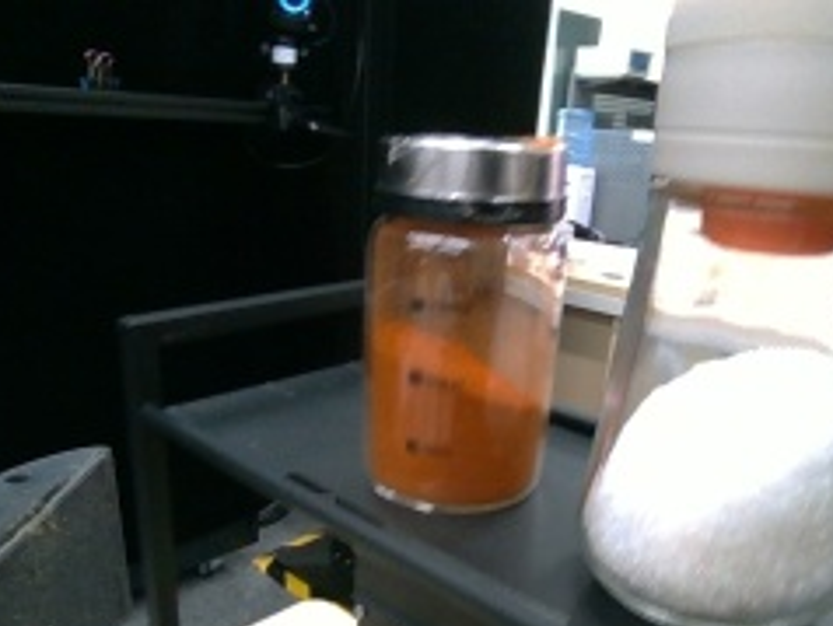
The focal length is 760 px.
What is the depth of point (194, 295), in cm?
146.3
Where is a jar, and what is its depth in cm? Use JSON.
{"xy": [467, 236], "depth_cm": 20.0}
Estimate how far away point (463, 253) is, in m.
0.201
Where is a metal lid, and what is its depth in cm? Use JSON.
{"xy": [495, 173], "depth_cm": 19.5}
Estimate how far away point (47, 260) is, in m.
1.247
